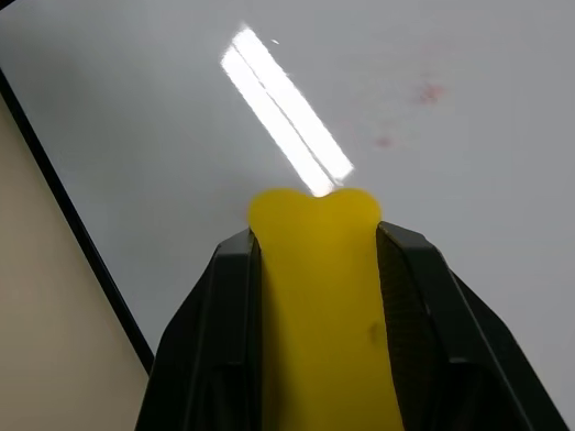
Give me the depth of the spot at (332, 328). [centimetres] The depth is 9.0 centimetres.
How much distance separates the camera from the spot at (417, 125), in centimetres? About 16.1 centimetres.
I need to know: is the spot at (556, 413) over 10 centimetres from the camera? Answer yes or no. no
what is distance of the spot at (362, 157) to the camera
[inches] Estimated at 6.3 inches.
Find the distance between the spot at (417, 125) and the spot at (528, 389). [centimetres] About 11.6 centimetres apart.
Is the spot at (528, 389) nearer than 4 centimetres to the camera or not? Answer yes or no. no
